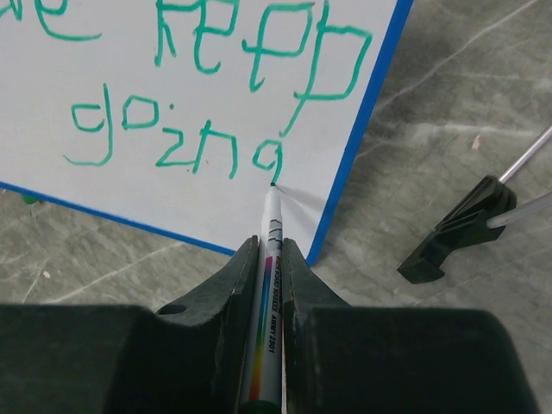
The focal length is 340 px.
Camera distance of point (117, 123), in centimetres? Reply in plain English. Along the camera's viewing axis, point (117, 123) is 19.1 centimetres out.
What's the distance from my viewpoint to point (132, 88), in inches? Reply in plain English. In camera coordinates, point (132, 88) has a depth of 6.9 inches.
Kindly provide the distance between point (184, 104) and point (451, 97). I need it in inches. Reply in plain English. The distance of point (184, 104) from point (451, 97) is about 6.0 inches.
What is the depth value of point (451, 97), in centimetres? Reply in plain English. The z-distance from the camera to point (451, 97) is 19.7 centimetres.
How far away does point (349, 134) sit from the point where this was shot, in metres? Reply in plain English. The estimated depth of point (349, 134) from the camera is 0.166 metres.
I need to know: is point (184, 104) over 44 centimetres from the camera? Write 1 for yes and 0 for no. 0
